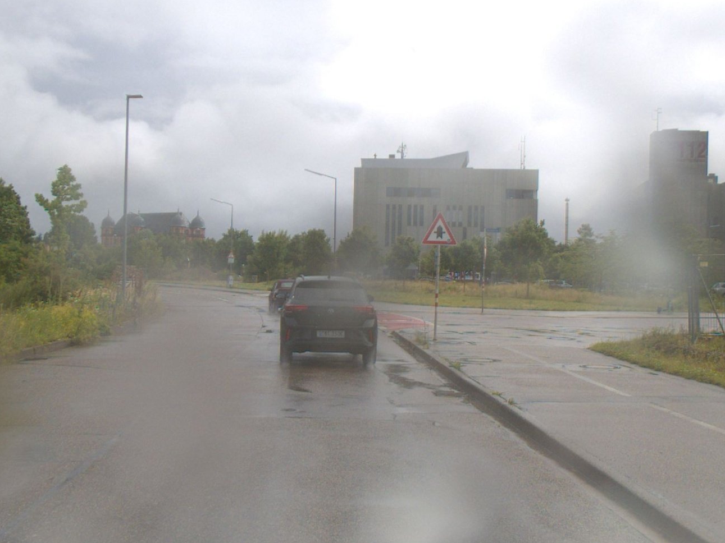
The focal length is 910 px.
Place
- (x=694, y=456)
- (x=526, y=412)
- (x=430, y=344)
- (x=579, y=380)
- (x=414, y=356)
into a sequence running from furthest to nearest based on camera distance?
(x=430, y=344) → (x=414, y=356) → (x=579, y=380) → (x=526, y=412) → (x=694, y=456)

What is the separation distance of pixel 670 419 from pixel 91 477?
5846mm

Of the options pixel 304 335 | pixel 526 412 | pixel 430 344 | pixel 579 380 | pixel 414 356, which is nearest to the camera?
pixel 526 412

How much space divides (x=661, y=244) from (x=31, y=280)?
5069 centimetres

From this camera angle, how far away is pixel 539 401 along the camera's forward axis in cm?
1100

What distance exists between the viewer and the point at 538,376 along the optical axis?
13636 millimetres

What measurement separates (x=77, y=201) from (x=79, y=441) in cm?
2944

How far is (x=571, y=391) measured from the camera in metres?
11.7

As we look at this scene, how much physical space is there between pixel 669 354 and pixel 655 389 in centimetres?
426

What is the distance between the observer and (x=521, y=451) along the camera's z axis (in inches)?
327

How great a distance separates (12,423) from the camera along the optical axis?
9.40 m

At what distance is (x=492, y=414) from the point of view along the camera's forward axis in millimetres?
11291

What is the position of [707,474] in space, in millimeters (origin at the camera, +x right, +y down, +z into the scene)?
(2618, 1468, 6920)

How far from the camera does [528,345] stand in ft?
64.2

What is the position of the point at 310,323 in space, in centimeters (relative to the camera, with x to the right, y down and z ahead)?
(-90, 85, 1550)

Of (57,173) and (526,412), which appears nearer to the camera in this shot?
(526,412)

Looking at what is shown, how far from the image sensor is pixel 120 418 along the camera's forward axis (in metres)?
9.80

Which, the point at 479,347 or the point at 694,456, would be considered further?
the point at 479,347

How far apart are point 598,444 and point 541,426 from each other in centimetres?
111

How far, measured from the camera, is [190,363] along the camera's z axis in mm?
16046

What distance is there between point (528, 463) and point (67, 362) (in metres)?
10.7

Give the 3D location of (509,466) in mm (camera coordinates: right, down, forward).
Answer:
(1241, 1575, 7691)

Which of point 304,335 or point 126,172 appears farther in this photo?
point 126,172
